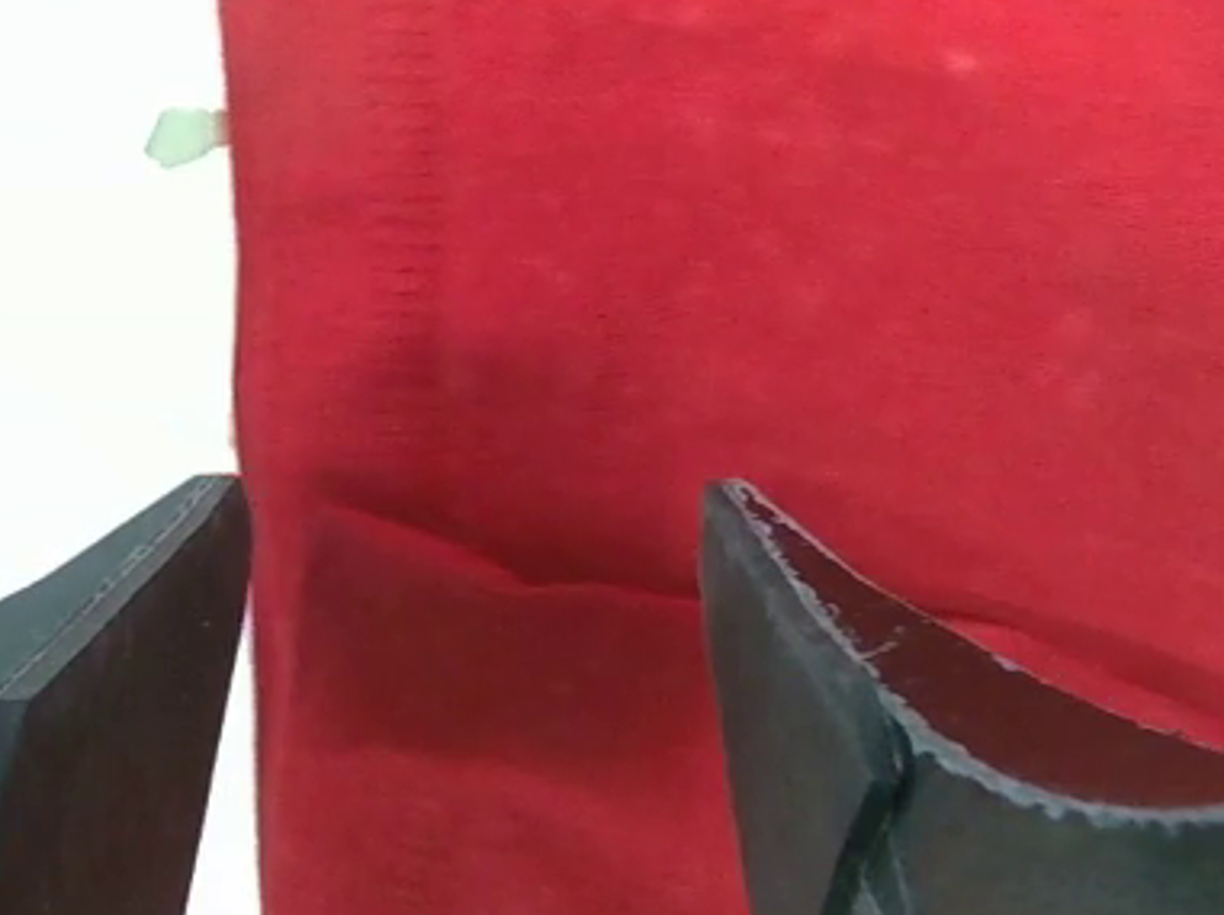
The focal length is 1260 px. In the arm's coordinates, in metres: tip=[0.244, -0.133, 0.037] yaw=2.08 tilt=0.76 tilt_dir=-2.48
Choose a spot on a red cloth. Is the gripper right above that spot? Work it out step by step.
Red cloth: at (885, 20)
Spot straight below the gripper: (501, 462)
Error right in the picture: about 0.049 m
Error up in the picture: about 0.060 m
Picture right, in the arm's axes = (cos(yaw), sin(yaw)) = (cos(2.08), sin(2.08)) = (-0.487, 0.873)
Picture up, in the arm's axes = (-sin(yaw), cos(yaw)) = (-0.873, -0.487)
Move = error right * picture right + error up * picture up = 0.049 * (-0.487, 0.873) + 0.060 * (-0.873, -0.487) = (-0.076, 0.014) m
New position = tip + move = (0.244, -0.133) + (-0.076, 0.014) = (0.168, -0.119) m
Length of the move = sqrt((-0.076)^2 + 0.014^2) = 0.077 m
Lined up (within 0.02 m)? 0.077 >= 0.02, so no
